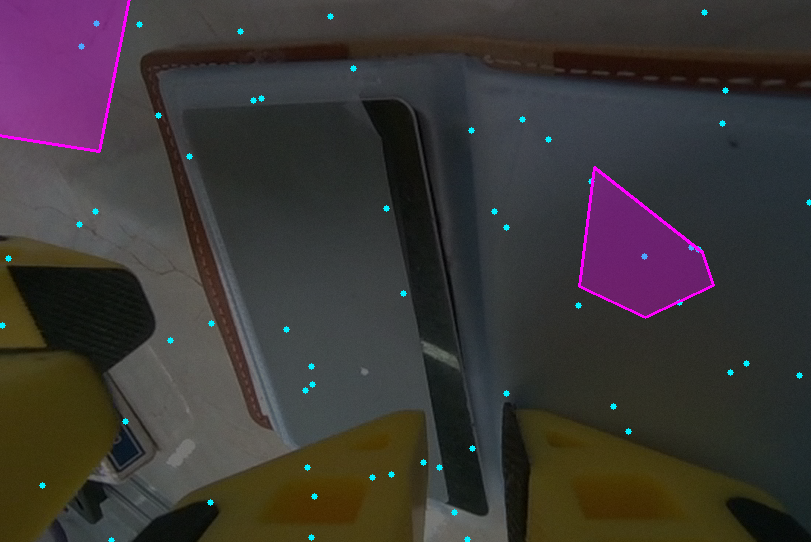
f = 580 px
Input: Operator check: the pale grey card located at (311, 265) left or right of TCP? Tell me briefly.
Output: Easy: left.
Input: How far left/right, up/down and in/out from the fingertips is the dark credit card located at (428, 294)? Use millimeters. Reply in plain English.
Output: 6 mm left, 19 mm up and 13 mm forward to reach the dark credit card located at (428, 294).
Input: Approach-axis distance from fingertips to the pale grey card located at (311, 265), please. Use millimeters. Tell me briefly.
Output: About 26 mm, forward only.
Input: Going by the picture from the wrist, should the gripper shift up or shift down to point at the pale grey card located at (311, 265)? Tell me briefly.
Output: Needs to go up.
